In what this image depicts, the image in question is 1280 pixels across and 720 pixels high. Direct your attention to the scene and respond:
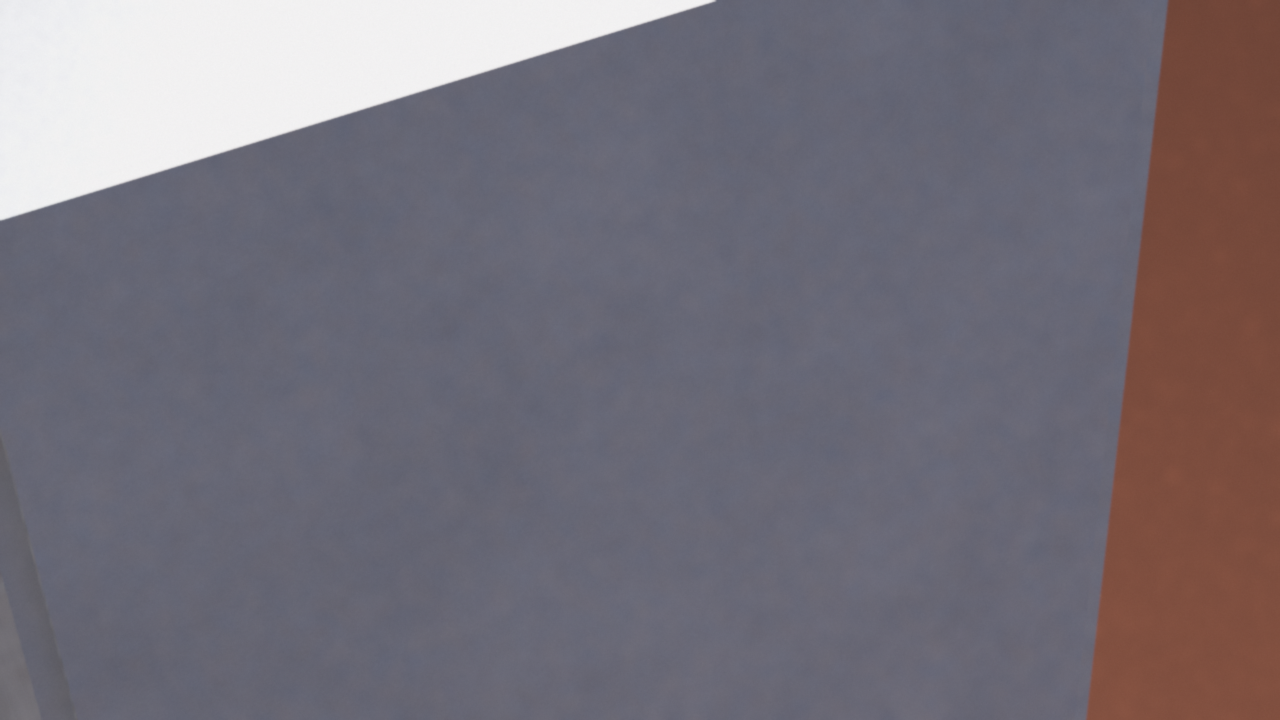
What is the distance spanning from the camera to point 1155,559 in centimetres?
241.1

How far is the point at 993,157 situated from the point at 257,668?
19.3cm

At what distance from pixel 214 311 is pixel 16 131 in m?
0.049

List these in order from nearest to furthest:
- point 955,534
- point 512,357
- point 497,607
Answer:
point 512,357 < point 497,607 < point 955,534

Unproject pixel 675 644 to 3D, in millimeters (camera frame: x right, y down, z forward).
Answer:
(8, 67, 615)

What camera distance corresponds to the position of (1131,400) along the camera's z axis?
101.45 inches

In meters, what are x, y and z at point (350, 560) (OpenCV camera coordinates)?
(-0.061, 0.042, 0.550)

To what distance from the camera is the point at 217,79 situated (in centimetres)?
49.1

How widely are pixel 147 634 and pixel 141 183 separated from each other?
111mm

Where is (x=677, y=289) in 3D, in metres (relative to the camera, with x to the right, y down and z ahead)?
(0.008, -0.015, 0.547)

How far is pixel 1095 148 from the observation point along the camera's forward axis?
58.1 centimetres

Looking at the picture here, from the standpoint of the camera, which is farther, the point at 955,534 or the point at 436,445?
the point at 955,534

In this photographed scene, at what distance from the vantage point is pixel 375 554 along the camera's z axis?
55.2 centimetres

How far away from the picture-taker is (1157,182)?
111.91 inches

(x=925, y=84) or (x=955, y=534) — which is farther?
(x=955, y=534)

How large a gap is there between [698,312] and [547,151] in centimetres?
6.2

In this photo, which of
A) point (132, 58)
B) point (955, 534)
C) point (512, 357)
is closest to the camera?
point (132, 58)

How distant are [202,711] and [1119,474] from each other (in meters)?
2.019

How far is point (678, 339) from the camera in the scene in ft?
1.824

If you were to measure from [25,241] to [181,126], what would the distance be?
36 millimetres

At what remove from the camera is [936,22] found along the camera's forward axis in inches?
21.10

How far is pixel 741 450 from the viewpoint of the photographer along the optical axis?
0.586m
